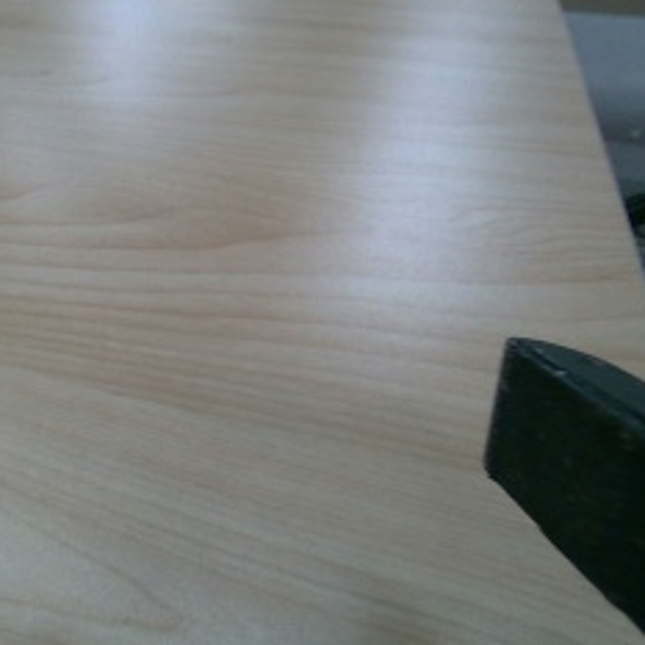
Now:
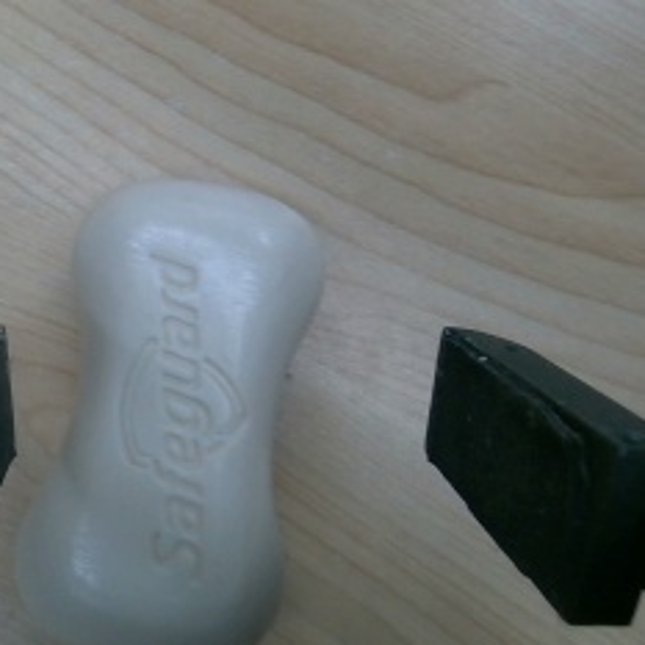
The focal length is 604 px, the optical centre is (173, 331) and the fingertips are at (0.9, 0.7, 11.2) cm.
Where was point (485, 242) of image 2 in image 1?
[37, 255]
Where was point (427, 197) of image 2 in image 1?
out of view
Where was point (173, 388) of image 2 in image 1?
out of view
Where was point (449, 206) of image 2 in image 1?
[12, 243]
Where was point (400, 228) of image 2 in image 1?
out of view
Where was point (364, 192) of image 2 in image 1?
out of view
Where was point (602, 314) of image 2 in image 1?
[124, 276]
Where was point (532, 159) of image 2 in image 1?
[71, 213]
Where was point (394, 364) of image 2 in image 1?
out of view
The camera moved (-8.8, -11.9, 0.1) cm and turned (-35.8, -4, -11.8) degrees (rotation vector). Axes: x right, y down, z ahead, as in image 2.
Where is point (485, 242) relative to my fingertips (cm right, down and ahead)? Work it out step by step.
Same point in image 1: (37, 255)
Lens distortion: small
Without the rotation = (37, 255) rotated by (35.8, 4, 11.8) degrees = (114, -260)
Parallax in y = -260 − 242 = -502 px
Pixels from centre = -260 − 331 = -591 px
Depth = (focal length × move down − pixels from centre × move ahead) / parallax = (604 × (-11.9) − (-591) × 0.1) / (-502) = (-7187.6 − (-59.1)) / (-502) = -7128.5 / (-502) = 14.2 cm
Right of the camera = (x − centre x) × depth / focal length = (485 − 173) × 14.2 / 604 = 7.3 cm
Down from the camera = (y − centre y) × depth / focal length = (242 − 331) × 14.2 / 604 = -2.1 cm
From the fingertips = (right, down, depth) − fingertips = (7.3, -2.1, 14.2) − (0.9, 0.7, 11.2) = (6.4, -2.8, 3.0) cm
If I closed now, would that point be between the fingertips? no
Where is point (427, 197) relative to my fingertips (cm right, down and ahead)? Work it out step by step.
Same point in image 1: out of view, so can't triangulate
Estimated depth ≈ 14.4 cm
Right of the camera = (x − centre x) × depth / focal length = (427 − 173) × 14.4 / 604 = 6.1 cm
Down from the camera = (y − centre y) × depth / focal length = (197 − 331) × 14.4 / 604 = -3.2 cm
From the fingertips = (right, down, depth) − fingertips = (6.1, -3.2, 14.4) − (0.9, 0.7, 11.2) = (5.2, -3.9, 3.2) cm
If I closed now, would that point be between the fingertips? no
